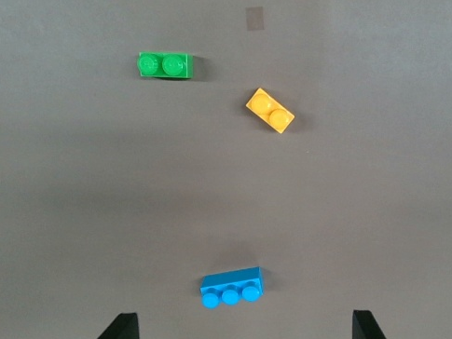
Q1. If I crop a thin strip at a time from the left side, which of the yellow block at (262, 103) or the green brick at (169, 65) stays in the picture longer?
A1. The yellow block

Q2. With left and right reversed by mistake, which of the yellow block at (262, 103) or the green brick at (169, 65) would be picked as 'the one on the left'?
A2. The yellow block

